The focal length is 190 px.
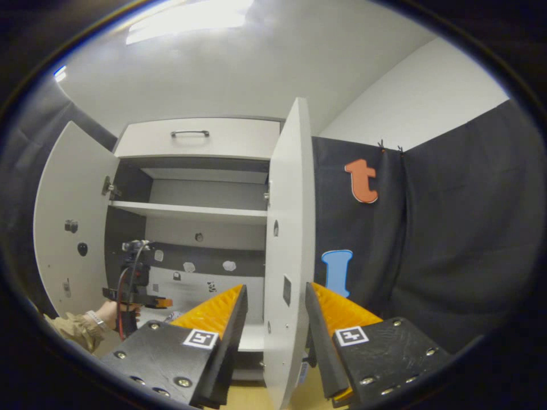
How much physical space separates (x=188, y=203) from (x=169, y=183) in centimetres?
13.6

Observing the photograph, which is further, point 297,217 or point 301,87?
point 301,87

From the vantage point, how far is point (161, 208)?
1.357ft

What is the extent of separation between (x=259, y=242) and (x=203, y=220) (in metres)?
0.234

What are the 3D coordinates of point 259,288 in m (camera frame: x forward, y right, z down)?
(0.643, -0.055, 0.374)

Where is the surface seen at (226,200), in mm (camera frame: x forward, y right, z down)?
(701, -186, -22)

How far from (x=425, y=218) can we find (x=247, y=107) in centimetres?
202.1

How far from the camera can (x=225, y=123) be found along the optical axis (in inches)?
18.36

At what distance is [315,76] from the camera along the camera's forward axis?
1.303m

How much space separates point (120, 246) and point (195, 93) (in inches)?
71.29

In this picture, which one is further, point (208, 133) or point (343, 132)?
point (343, 132)

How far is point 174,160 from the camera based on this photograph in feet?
1.456

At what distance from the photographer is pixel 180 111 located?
5.522 feet

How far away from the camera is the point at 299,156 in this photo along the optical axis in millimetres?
204

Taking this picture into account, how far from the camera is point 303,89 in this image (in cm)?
148.9

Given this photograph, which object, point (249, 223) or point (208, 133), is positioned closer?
point (208, 133)

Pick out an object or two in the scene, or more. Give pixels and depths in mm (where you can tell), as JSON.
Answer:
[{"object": "lone white shoe cabinet", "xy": [196, 138], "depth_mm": 440}, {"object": "plain white ceiling", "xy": [250, 74], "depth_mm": 1272}, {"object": "bright panel light", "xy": [188, 17]}]

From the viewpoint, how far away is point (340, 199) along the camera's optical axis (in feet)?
2.700
